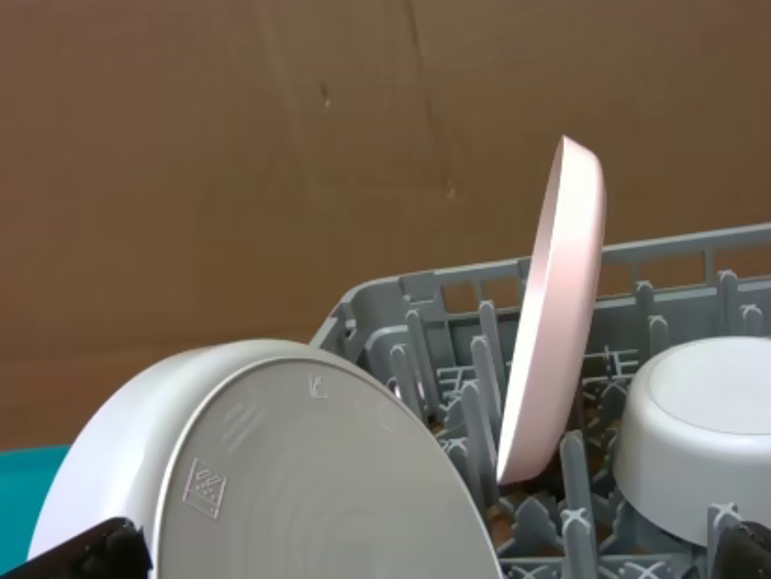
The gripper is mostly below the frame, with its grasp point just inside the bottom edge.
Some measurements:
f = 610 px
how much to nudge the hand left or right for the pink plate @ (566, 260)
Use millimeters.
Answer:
53 mm right.
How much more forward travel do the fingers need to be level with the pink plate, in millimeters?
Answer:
159 mm.
